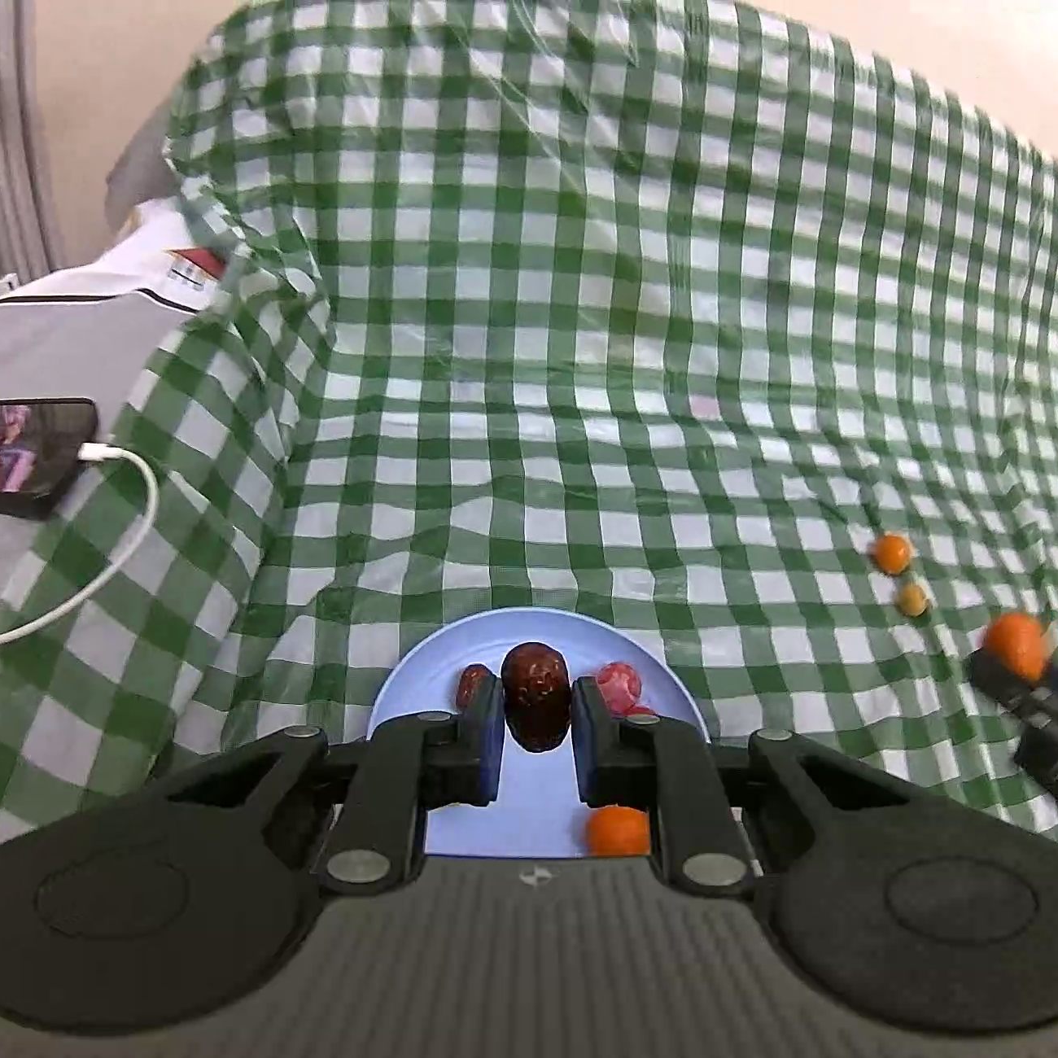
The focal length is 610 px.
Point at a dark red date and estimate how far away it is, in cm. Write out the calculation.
Location: (534, 697)
Edge pixels: (531, 642), (542, 752)
Apparent size = √((542 − 531)² + (752 − 642)²) = 111 px
Real size ≈ 2.7 cm
Depth = focal length × real size ÷ apparent size = 610 × 2.7 ÷ 111 = 14.8 cm
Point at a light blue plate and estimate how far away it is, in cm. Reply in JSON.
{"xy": [428, 675], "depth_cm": 35.3}
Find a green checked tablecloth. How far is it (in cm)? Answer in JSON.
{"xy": [640, 325], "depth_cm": 58.3}
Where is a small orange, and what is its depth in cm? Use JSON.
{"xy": [618, 831], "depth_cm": 29.2}
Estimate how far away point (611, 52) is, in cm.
44.2
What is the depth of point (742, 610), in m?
0.440
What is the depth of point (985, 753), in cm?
36.1
